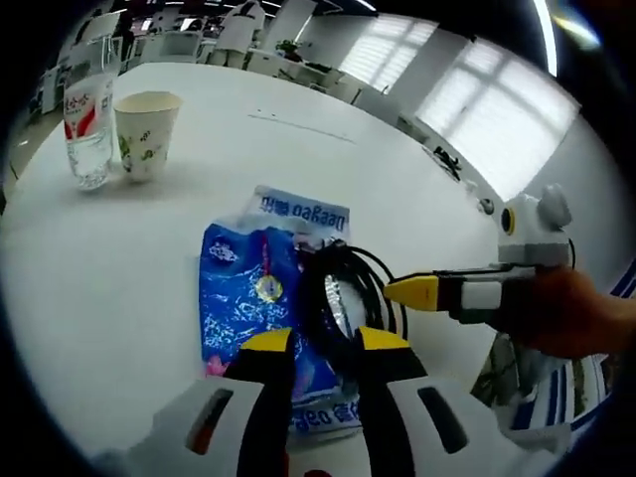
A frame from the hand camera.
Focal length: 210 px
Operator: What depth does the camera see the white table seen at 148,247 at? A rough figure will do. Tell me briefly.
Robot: About 125 mm.
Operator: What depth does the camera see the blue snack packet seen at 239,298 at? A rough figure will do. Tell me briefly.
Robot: About 127 mm.
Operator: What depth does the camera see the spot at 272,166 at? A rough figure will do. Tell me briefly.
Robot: About 269 mm.
